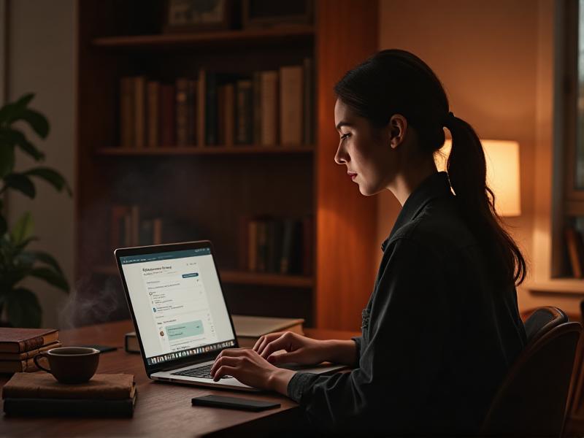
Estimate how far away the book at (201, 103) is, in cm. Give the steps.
Edge pixels: (201, 70), (201, 147)
True size ~ 31.6 cm
Size in the image = 147 - 70 = 77 px
Focal length ~ 800 px
Depth = focal length * true size / size in the image = 800 * 31.6 / 77 = 328.3 cm
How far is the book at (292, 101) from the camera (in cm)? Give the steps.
Edge pixels: (291, 66), (291, 146)
True size ~ 30.9 cm
Size in the image = 146 - 66 = 80 px
Depth = focal length * true size / size in the image = 800 * 30.9 / 80 = 309.0 cm
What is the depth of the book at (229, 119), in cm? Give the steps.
Edge pixels: (229, 84), (229, 147)
True size ~ 25.3 cm
Size in the image = 147 - 84 = 63 px
Depth = focal length * true size / size in the image = 800 * 25.3 / 63 = 321.3 cm
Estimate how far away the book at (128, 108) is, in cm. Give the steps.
Edge pixels: (126, 77), (127, 147)
True size ~ 30.2 cm
Size in the image = sqrt((127 - 126)**2 + (147 - 77)**2) = 70 px
Depth = focal length * true size / size in the image = 800 * 30.2 / 70 = 345.1 cm
